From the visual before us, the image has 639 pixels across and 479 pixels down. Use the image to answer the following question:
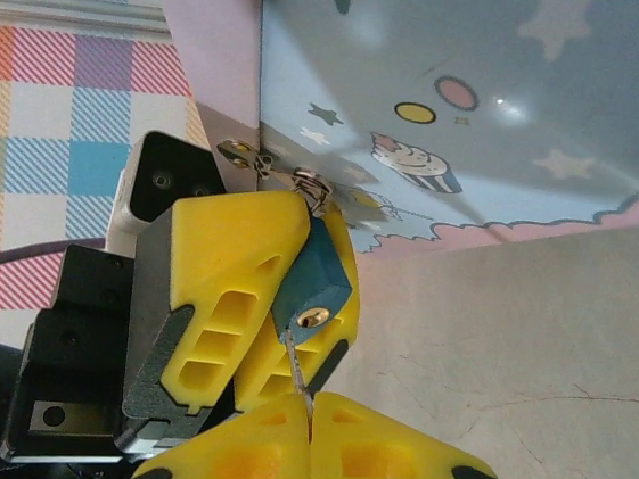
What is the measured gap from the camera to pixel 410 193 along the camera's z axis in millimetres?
93

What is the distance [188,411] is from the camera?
124 mm

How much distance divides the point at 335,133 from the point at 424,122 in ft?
0.07

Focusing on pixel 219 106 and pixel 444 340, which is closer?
pixel 219 106

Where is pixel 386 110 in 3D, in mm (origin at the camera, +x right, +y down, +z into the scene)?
(10, -19, 68)

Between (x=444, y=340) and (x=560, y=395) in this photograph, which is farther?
(x=444, y=340)

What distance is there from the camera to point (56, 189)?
669 mm

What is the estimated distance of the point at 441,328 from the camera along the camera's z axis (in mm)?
253

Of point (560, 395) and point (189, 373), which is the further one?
point (560, 395)

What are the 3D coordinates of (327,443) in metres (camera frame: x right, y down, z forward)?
(0.001, 0.032, 0.070)

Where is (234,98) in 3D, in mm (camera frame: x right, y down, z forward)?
(-17, -28, 88)

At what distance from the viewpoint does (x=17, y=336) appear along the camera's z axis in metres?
0.63

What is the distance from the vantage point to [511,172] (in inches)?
2.61

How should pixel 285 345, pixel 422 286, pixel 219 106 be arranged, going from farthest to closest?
1. pixel 422 286
2. pixel 285 345
3. pixel 219 106

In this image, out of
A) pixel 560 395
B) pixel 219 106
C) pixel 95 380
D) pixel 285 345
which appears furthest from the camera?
pixel 560 395

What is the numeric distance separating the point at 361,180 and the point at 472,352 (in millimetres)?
155

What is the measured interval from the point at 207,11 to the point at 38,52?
799 mm

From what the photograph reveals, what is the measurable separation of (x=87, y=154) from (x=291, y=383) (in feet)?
2.24

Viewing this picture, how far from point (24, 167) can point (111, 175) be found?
0.409ft

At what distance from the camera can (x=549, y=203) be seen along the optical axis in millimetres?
69

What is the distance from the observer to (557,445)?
0.17 m

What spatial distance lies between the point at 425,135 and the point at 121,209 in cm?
14.4

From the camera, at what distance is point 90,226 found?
2.218 ft
